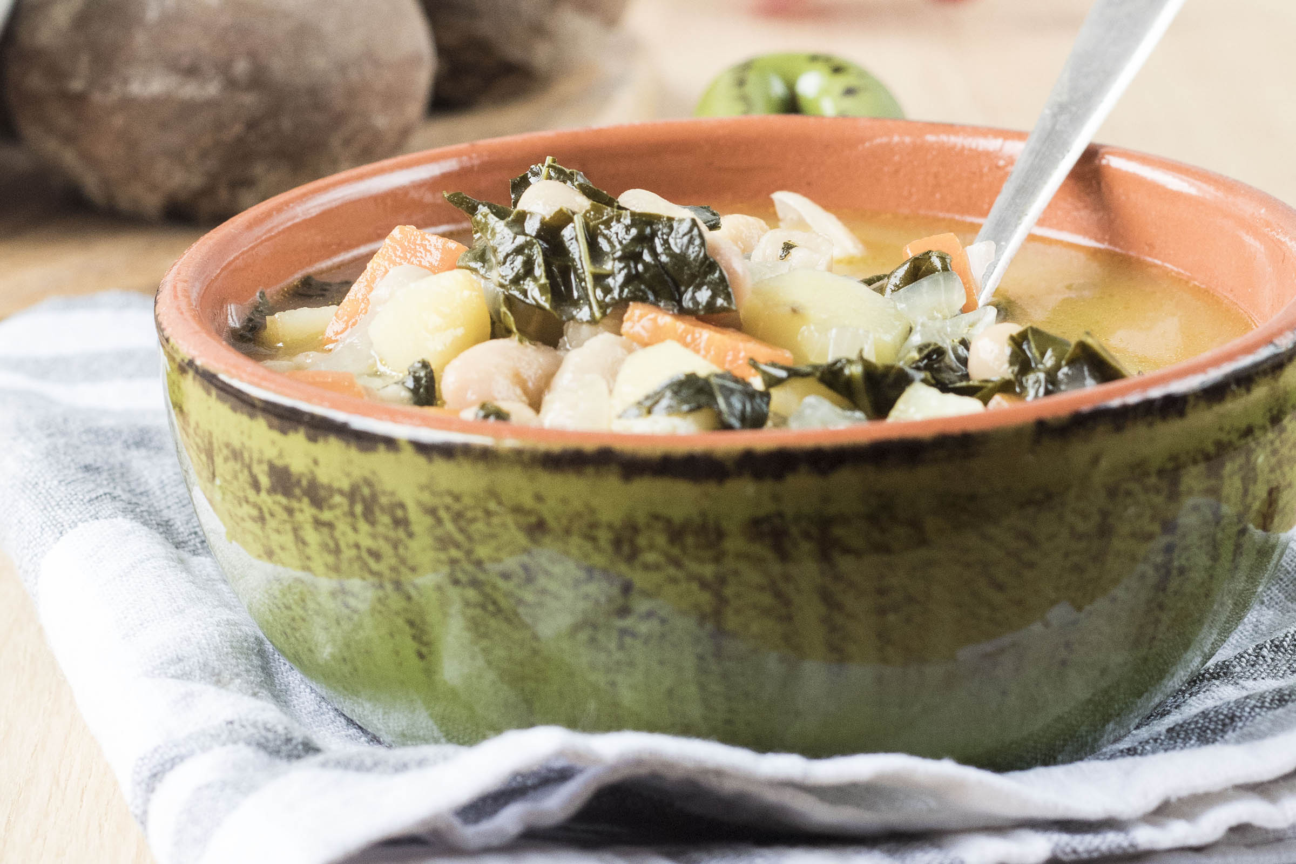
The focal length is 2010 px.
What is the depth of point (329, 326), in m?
0.274
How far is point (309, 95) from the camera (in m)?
0.456
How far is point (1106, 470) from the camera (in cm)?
20.3
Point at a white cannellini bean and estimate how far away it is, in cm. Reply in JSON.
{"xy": [499, 373], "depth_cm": 23.6}
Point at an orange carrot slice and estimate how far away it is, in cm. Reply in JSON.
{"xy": [700, 338], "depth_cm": 24.1}
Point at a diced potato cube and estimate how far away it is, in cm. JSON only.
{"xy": [823, 317], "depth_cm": 24.5}
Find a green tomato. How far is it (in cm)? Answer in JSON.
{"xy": [797, 88], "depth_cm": 46.8}
